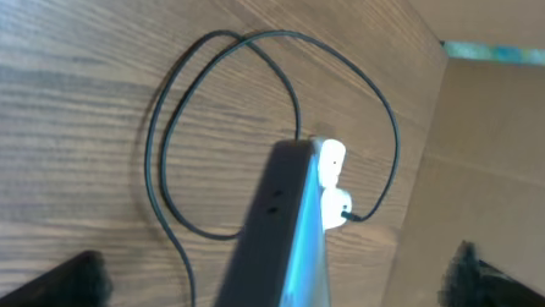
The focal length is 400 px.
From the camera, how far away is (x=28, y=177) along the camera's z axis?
275mm

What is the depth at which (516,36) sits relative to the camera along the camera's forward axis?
644 millimetres

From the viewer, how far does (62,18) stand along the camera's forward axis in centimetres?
26.6

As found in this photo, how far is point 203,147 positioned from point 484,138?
23.57 inches

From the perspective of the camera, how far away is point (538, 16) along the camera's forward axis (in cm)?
55.8

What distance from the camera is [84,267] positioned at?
0.288ft

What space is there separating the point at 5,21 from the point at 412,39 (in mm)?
603

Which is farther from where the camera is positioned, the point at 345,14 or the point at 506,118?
the point at 506,118

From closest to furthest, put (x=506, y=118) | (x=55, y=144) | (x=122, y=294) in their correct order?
1. (x=55, y=144)
2. (x=122, y=294)
3. (x=506, y=118)

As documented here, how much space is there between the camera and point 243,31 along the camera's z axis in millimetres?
388

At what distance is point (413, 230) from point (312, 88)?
464mm

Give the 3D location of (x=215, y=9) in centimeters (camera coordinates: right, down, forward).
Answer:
(-5.1, -13.1, 35.6)

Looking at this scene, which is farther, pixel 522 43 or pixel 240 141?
pixel 522 43

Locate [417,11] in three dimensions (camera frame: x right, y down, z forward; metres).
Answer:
(0.249, -0.243, 0.661)

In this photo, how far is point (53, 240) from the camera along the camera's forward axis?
0.299m

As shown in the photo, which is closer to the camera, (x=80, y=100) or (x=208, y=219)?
(x=80, y=100)

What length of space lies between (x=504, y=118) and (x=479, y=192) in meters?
0.149

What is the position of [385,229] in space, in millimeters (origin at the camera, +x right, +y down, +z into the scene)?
(218, 145, 766)

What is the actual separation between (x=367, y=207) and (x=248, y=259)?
65.5cm

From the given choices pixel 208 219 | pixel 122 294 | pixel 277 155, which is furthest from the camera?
pixel 208 219

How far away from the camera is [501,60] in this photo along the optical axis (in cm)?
74.9

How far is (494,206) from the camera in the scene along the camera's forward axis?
722 mm

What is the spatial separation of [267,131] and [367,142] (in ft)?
0.798
